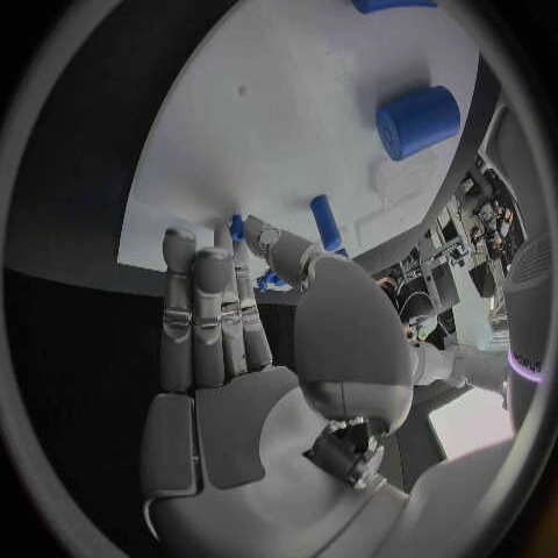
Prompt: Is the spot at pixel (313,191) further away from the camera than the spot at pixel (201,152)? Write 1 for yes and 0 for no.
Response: 1

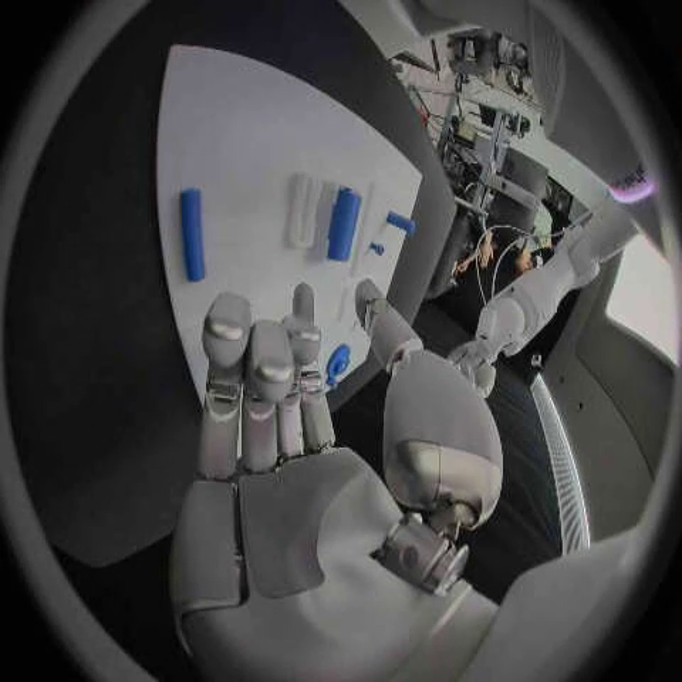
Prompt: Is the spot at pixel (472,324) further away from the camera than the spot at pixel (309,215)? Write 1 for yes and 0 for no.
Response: 1

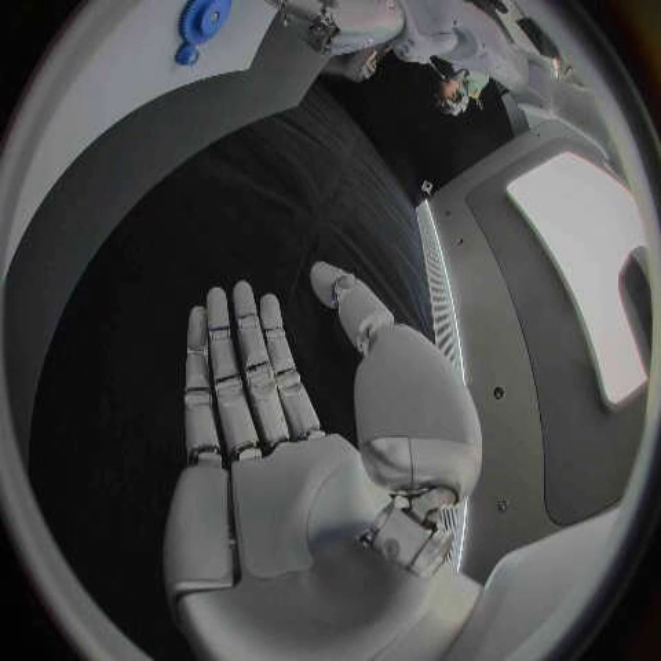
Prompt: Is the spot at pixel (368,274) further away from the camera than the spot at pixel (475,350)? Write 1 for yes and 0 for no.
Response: 0

